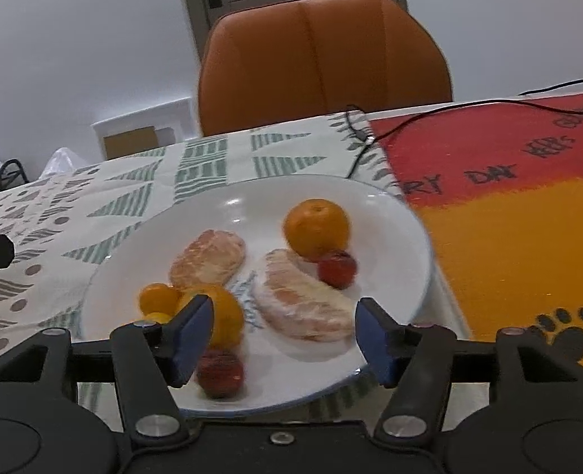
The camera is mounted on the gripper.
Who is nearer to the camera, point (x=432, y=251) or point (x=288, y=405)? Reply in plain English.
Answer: Checking point (x=432, y=251) against point (x=288, y=405), the one with less depth is point (x=288, y=405).
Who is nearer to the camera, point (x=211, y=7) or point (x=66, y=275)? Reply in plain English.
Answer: Checking point (x=211, y=7) against point (x=66, y=275), the one with less depth is point (x=66, y=275).
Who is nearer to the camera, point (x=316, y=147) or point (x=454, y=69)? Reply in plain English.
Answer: Checking point (x=316, y=147) against point (x=454, y=69), the one with less depth is point (x=316, y=147).
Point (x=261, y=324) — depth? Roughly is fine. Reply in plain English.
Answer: Point (x=261, y=324) is at a depth of 241 millimeters.
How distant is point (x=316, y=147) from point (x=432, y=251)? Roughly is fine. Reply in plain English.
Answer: Taking depth into account, point (x=432, y=251) and point (x=316, y=147) are 264 millimeters apart.
